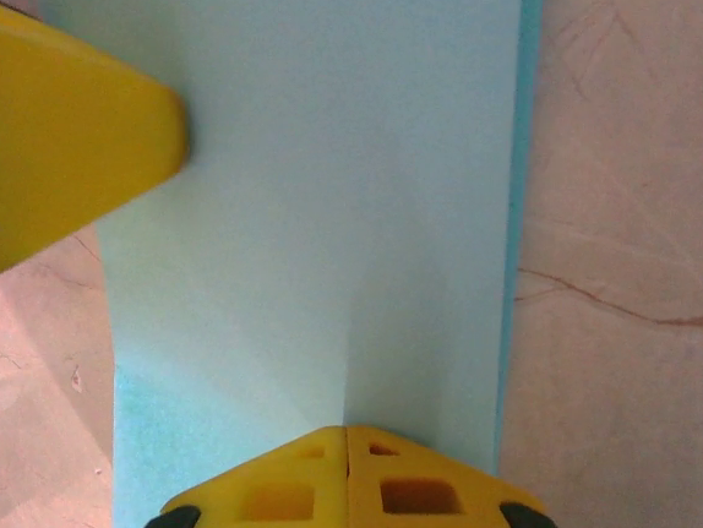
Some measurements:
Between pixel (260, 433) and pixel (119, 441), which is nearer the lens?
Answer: pixel (260, 433)
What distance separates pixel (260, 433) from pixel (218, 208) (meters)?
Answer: 0.050
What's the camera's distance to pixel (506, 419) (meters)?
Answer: 0.075
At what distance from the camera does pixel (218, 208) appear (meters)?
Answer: 0.091
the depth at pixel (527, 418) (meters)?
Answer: 0.073
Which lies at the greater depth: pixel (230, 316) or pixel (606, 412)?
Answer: pixel (230, 316)
